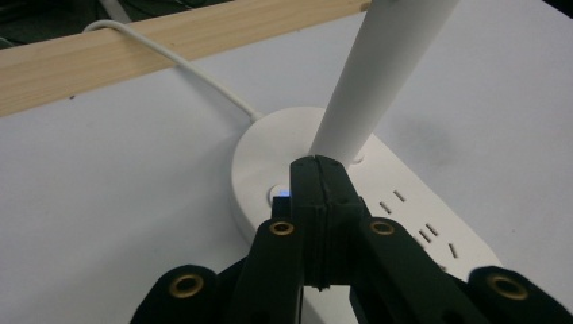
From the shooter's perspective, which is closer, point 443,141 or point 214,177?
point 214,177

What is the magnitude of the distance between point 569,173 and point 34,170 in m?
0.389

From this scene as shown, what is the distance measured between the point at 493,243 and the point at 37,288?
0.876ft

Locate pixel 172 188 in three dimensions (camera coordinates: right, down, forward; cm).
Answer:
(-7.0, 1.6, 17.8)

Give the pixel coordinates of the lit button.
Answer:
[279, 193]

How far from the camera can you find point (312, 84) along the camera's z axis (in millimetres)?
246

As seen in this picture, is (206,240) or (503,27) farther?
(503,27)

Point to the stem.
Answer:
[379,74]

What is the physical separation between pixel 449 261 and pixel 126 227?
17.3 centimetres

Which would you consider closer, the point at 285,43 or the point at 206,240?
the point at 206,240

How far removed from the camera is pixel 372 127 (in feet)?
0.390

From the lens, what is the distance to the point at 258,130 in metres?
0.173

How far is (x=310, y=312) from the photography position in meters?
0.131

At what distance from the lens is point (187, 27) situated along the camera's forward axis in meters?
0.287

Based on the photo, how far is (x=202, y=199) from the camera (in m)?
0.178

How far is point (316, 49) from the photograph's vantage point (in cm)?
27.1

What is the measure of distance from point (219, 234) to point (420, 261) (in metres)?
0.129

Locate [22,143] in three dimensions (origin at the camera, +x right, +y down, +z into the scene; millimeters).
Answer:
(-161, -11, 177)

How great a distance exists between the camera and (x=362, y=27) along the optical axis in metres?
0.091
